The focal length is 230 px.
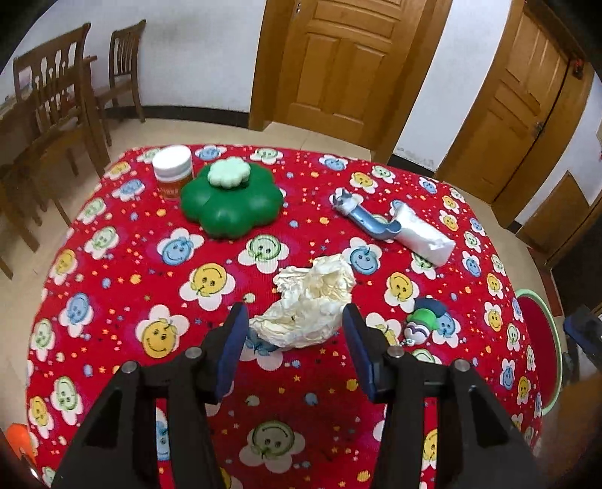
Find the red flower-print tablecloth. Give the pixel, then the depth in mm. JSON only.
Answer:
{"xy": [113, 271], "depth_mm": 146}

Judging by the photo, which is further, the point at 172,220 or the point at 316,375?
the point at 172,220

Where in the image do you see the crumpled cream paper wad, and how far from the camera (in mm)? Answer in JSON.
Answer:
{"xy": [309, 306], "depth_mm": 121}

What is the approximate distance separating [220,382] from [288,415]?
0.078 metres

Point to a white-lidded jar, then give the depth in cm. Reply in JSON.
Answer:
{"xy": [172, 172], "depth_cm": 18.2}

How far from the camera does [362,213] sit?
0.711ft

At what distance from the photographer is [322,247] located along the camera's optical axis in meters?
0.200

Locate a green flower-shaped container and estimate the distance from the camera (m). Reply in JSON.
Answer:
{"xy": [230, 205], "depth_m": 0.183}

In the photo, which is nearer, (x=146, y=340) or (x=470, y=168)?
(x=146, y=340)

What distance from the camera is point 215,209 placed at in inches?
7.05

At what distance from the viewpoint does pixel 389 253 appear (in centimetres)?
21.0

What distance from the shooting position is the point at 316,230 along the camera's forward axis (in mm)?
211

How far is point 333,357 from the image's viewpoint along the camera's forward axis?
0.473 ft

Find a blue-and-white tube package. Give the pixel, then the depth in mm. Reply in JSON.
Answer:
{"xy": [398, 226], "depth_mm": 202}

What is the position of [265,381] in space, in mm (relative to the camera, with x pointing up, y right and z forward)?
(-83, -21, 127)

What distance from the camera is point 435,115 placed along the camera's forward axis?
1.047m

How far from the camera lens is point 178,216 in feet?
0.637

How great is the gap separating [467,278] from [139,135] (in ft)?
6.293

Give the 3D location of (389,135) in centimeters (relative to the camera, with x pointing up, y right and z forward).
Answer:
(71.7, 57.2, 125.7)

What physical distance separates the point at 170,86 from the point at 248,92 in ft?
2.138

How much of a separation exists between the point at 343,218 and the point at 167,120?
1.881m

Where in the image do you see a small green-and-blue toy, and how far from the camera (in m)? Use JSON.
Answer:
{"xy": [424, 321], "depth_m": 0.154}
